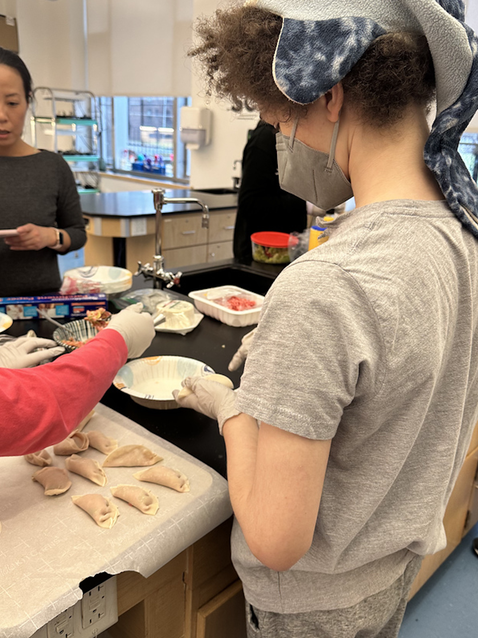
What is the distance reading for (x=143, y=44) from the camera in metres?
5.93

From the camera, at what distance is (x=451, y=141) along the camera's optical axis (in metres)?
0.66

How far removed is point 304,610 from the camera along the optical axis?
2.64 feet

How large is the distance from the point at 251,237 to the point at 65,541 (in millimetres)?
1709

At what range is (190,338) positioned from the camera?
157 cm

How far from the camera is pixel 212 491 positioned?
2.89 feet

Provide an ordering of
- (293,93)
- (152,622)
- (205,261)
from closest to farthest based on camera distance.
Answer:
(293,93), (152,622), (205,261)

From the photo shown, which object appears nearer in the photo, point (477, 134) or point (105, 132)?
point (477, 134)

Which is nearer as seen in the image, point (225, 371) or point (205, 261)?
point (225, 371)

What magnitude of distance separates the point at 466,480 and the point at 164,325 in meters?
1.20

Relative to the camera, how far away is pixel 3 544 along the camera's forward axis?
75 cm

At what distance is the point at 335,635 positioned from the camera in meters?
0.82

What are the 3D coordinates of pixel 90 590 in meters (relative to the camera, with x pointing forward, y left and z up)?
(0.74, 0.21, -0.38)

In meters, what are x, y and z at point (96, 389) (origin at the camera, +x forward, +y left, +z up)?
(0.87, 0.24, -0.12)

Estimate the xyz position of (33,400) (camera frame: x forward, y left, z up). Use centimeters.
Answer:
(75, 30, -12)

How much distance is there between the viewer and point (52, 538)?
772 millimetres

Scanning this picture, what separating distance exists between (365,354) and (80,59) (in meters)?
7.50

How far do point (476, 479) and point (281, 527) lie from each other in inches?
63.0

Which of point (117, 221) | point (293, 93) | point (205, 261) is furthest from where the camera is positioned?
point (205, 261)

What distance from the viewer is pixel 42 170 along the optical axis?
1.89 m

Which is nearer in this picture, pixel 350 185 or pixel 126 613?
pixel 350 185

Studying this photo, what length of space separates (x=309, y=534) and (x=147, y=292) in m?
1.26

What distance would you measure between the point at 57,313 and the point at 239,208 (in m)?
1.24
